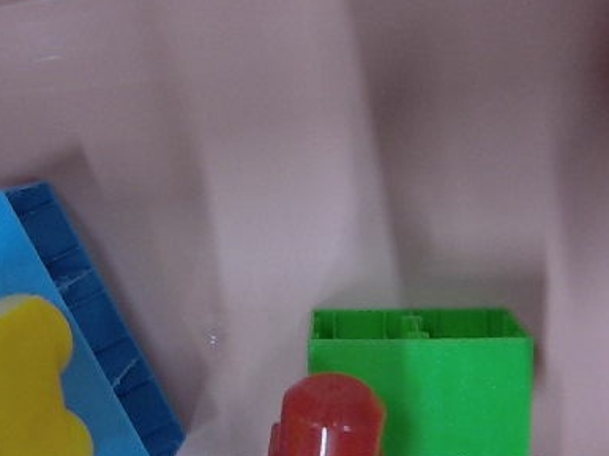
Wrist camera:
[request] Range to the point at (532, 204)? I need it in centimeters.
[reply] About 24.4 centimeters
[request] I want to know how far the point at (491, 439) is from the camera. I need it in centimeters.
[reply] About 22.1 centimeters
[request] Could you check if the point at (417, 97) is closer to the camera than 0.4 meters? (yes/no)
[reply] Yes
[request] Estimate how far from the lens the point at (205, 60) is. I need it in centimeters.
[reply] About 24.3 centimeters
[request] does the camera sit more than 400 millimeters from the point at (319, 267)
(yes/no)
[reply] No
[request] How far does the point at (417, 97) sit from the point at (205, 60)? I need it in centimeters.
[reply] About 7.0 centimeters
